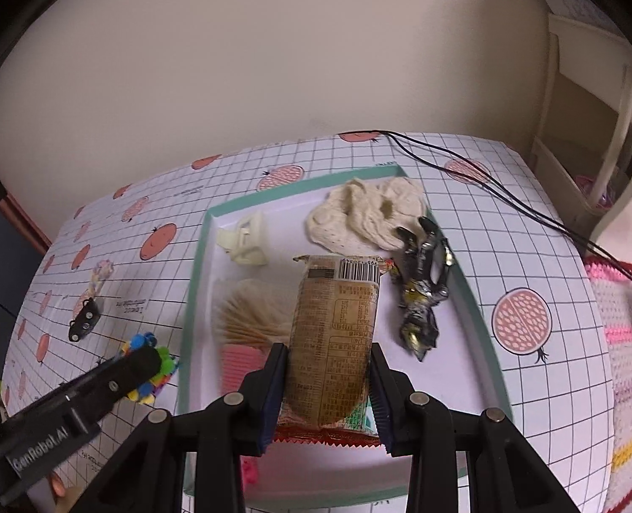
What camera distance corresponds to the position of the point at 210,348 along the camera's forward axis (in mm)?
209

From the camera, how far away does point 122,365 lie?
9.9cm

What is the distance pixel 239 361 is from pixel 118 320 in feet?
0.749

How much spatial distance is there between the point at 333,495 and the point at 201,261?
24.3cm

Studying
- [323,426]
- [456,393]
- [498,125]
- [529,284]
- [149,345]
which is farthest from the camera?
[498,125]

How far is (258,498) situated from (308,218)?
0.255 metres

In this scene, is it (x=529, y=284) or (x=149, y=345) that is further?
(x=529, y=284)

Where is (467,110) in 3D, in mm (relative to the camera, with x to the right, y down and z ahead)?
(264, -269, 352)

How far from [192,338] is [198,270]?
7.2 cm

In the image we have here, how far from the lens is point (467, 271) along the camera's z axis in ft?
0.686

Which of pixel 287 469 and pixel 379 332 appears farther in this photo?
pixel 379 332

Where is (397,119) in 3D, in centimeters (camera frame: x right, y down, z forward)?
(14.0, -24.5, 39.6)

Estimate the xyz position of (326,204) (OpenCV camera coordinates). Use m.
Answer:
(0.011, -0.054, 0.267)

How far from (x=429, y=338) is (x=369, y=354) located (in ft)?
0.245

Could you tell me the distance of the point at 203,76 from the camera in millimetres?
361

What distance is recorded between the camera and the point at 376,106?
15.16 inches

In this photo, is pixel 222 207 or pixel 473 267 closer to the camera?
pixel 473 267

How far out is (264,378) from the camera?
88 millimetres

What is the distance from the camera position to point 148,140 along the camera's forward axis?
0.454m

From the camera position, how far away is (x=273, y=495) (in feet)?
0.407

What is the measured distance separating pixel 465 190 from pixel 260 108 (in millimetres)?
360

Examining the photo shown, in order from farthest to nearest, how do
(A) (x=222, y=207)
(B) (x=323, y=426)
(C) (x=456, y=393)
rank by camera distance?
(A) (x=222, y=207)
(C) (x=456, y=393)
(B) (x=323, y=426)

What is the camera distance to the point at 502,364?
5.96 inches
